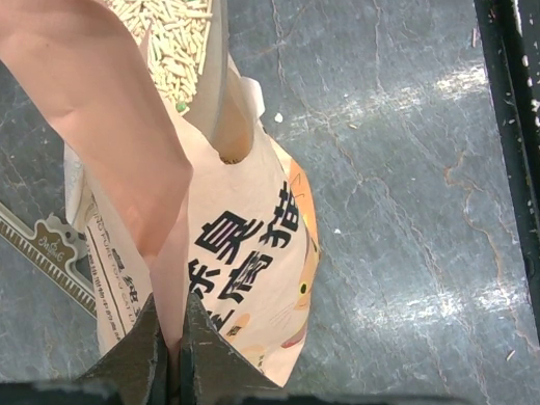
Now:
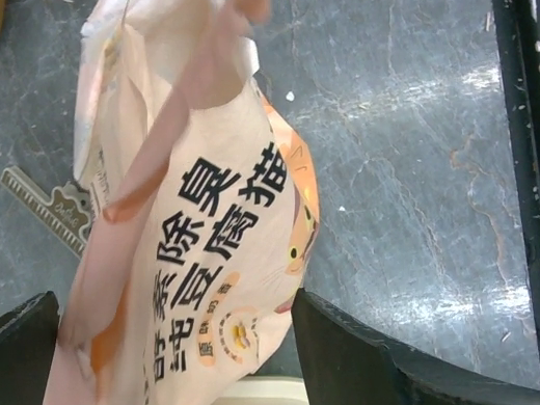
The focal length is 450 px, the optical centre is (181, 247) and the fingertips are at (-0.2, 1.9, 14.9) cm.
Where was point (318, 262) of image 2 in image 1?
[316, 287]
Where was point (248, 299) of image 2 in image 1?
[256, 338]
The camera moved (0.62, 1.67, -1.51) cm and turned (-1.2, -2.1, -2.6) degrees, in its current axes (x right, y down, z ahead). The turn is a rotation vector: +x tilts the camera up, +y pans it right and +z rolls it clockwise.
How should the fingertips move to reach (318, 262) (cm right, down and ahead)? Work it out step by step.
Match in image 1: (316, 287)
Lens distortion: small
With the camera's turn undone = (316, 287) rotated by (1.2, 2.1, 2.6) degrees = (332, 284)
Shift in y = 284 - 262 = 22 px
Pixels from centre = 284 - 247 = 37 px
Depth = (focal length * move down - pixels from centre * move ahead) / shift = (450 * 1.67 - 37 * (-1.51)) / 22 = (751.5 - (-55.87)) / 22 = 807.37 / 22 = 36.7 cm
Right of the camera = (x - centre x) * depth / focal length = (318 - 181) * 36.7 / 450 = 11.2 cm
Down from the camera = (y - centre y) * depth / focal length = (262 - 247) * 36.7 / 450 = 1.2 cm
From the fingertips = (right, down, depth) - fingertips = (11.2, 1.2, 36.7) - (-0.2, 1.9, 14.9) = (11.4, -0.7, 21.8) cm
If I closed now, would that point be between the fingertips? no
